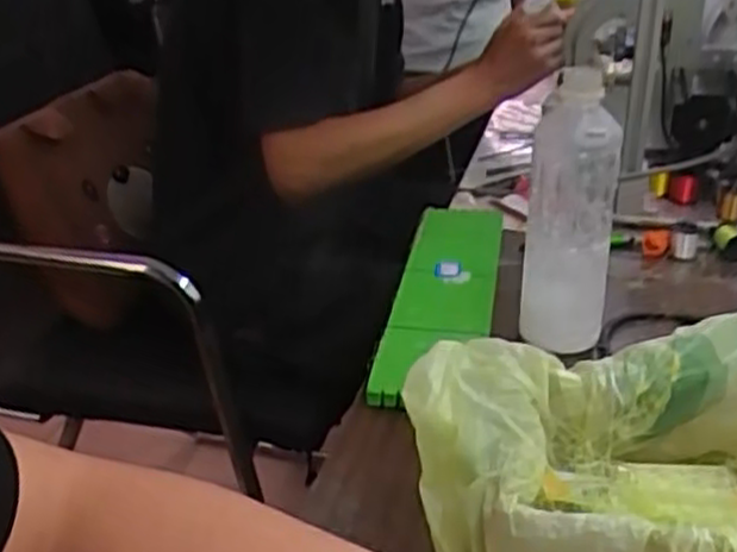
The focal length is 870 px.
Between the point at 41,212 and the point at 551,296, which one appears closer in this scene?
the point at 551,296

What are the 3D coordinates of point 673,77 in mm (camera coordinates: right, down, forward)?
(367, -239, 1051)

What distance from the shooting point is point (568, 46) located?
3.854 feet

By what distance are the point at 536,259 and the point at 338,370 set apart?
42.0 cm

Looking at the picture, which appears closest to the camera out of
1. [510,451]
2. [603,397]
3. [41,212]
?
[510,451]

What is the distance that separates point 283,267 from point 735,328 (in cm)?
80.8

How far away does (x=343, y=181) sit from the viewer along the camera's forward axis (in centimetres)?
111.5

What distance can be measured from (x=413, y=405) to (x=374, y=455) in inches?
6.53

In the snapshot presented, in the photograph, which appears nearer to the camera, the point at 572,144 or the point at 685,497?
the point at 685,497

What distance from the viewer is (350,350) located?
1036mm

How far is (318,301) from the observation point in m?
1.24

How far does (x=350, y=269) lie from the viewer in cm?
116.7

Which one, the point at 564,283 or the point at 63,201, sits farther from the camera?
the point at 63,201

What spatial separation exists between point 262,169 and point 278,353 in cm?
23.7

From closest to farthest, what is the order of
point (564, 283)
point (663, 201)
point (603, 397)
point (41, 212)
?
point (603, 397) < point (564, 283) < point (663, 201) < point (41, 212)

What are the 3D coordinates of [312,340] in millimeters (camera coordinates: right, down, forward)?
(-69, 80, 1065)

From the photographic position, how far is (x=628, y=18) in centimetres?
125.0

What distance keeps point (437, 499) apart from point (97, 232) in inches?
35.22

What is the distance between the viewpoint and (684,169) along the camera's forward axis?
0.92 m

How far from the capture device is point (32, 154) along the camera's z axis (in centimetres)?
122.1

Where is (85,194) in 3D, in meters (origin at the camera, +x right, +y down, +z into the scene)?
(-0.430, -0.124, 1.304)

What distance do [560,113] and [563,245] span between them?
10.3 centimetres

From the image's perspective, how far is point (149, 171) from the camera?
4.767ft
